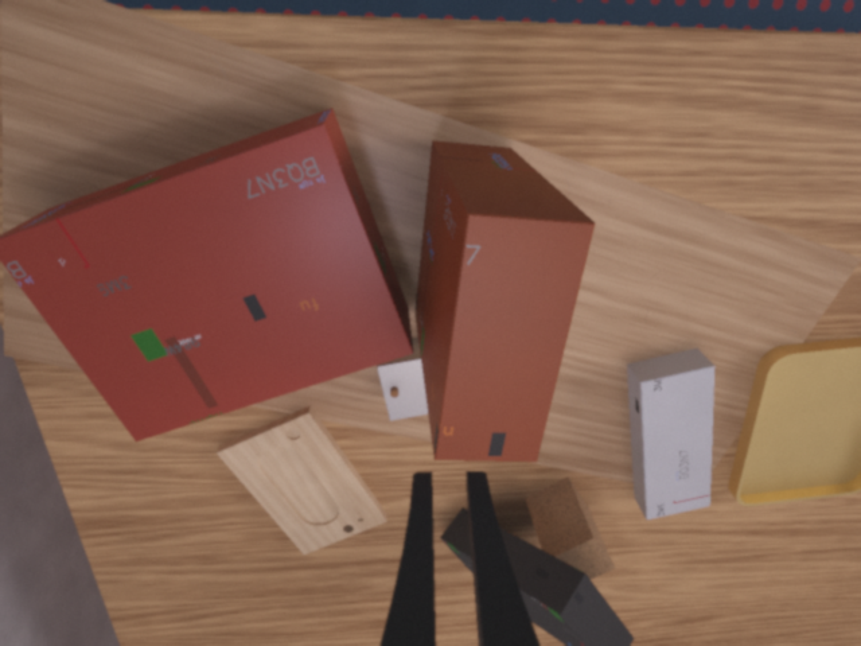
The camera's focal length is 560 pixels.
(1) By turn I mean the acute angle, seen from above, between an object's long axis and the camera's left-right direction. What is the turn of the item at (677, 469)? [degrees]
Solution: ~78 deg.
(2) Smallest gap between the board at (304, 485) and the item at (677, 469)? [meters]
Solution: ~0.260 meters.
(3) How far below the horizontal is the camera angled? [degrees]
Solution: ~62 deg.
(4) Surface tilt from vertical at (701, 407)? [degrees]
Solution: ~90 deg.
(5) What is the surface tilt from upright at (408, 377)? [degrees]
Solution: ~90 deg.
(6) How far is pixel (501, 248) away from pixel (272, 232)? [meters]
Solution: ~0.168 meters.
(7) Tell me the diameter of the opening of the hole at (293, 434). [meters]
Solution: ~0.013 meters.
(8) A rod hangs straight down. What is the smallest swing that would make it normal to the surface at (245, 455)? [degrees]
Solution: ~0 deg.
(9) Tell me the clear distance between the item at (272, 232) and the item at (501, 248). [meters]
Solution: ~0.005 meters.
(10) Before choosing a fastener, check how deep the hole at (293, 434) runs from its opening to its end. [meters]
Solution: ~0.003 meters.
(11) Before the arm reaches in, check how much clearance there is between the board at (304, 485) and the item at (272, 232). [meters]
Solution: ~0.063 meters.
